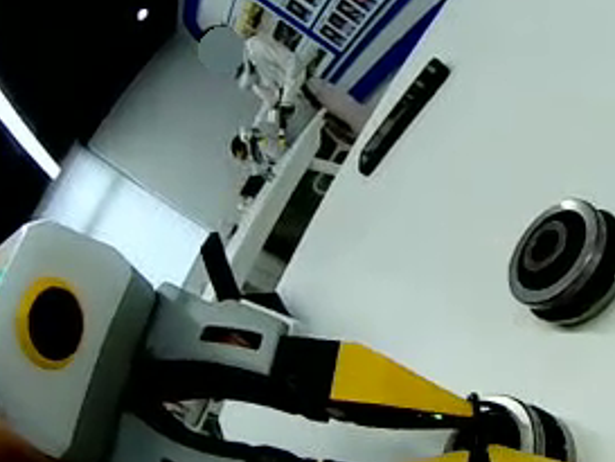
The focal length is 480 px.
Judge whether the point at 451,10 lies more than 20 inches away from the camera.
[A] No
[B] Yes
B

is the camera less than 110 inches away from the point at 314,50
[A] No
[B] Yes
A

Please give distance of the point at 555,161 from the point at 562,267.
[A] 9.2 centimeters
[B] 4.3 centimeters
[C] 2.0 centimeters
A

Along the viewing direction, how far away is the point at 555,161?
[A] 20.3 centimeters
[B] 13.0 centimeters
A

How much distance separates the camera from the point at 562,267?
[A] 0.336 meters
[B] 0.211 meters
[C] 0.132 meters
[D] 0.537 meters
C

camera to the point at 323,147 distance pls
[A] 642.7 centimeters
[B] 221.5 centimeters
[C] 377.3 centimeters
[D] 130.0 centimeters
B

